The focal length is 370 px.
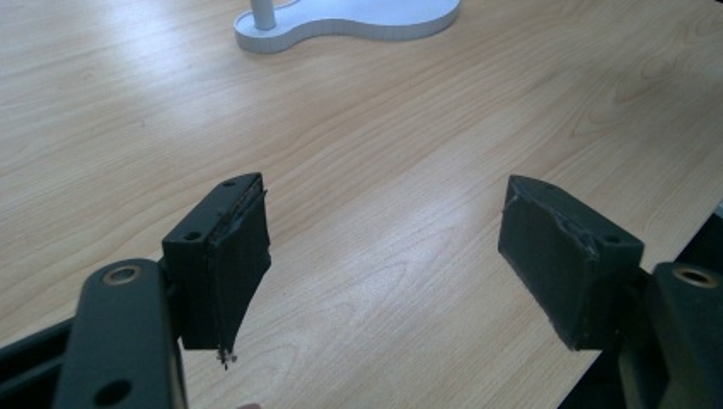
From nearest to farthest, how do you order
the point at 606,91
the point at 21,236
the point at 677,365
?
the point at 677,365 → the point at 21,236 → the point at 606,91

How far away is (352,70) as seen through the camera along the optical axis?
0.330m

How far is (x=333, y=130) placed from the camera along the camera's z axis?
28.2 centimetres

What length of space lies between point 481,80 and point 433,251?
0.185 meters

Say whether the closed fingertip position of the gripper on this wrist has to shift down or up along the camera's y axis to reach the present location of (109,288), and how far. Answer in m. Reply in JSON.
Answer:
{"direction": "down", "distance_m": 0.020}

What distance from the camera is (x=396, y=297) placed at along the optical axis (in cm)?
20.3

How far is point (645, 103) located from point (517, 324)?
0.255 metres

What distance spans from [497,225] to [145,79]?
12.02 inches

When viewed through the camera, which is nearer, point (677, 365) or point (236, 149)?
point (677, 365)

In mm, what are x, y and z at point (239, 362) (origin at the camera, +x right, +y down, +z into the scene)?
(-60, 77, 180)

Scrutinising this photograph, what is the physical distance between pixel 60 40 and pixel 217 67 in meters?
0.160

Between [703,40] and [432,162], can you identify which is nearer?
[432,162]

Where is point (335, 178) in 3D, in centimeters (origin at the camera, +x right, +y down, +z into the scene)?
(-1.8, -1.8, 25.4)

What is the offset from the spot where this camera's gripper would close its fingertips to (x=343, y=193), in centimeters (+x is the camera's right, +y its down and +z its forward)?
(-1.7, -0.3, 13.8)

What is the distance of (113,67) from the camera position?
0.322m

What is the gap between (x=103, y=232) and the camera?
0.725ft

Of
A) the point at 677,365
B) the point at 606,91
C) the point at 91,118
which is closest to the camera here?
the point at 677,365

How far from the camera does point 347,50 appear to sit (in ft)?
1.149

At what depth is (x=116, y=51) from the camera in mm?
336

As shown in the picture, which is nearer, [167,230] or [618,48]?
[167,230]

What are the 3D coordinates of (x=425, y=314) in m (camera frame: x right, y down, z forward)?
(0.034, 0.059, 0.198)

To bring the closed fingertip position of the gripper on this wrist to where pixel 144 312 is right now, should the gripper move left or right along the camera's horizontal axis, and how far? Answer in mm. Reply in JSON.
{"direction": "left", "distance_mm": 41}

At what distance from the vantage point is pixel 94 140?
267mm

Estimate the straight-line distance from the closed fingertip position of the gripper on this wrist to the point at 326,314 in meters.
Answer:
0.111

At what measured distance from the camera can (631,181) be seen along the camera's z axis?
0.863ft

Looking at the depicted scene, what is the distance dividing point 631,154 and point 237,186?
0.303 metres

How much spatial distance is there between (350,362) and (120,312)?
139 millimetres
